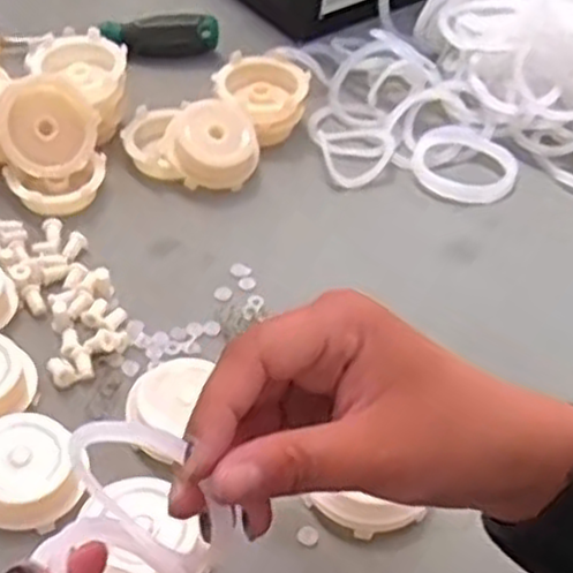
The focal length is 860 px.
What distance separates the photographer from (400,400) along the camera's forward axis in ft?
0.869

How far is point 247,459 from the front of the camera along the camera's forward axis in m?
0.250

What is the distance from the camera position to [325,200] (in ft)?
1.801

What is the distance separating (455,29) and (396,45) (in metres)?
0.042

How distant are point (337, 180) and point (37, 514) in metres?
0.293

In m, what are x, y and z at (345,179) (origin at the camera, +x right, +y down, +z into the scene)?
(0.035, -0.064, 0.564)

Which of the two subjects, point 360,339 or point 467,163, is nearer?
point 360,339

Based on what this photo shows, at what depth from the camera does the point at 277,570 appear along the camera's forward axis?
1.178ft

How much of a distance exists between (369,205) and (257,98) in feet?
0.334

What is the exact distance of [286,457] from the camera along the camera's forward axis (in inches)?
9.91

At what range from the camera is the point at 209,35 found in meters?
0.632

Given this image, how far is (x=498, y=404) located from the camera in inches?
11.06

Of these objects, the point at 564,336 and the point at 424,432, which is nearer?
the point at 424,432

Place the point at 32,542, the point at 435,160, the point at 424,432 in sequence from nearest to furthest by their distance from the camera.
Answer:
the point at 424,432, the point at 32,542, the point at 435,160

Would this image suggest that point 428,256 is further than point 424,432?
Yes

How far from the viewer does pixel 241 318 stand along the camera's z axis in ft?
1.524

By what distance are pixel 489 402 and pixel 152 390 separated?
0.171 meters

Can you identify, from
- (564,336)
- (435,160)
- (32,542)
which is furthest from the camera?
(435,160)

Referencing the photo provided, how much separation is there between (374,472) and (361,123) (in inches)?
14.81

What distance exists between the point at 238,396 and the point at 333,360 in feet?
0.109

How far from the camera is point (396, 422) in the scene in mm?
263

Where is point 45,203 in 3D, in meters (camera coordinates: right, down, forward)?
(-0.143, -0.049, 0.510)

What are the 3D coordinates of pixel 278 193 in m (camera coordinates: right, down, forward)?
(-0.006, -0.056, 0.552)
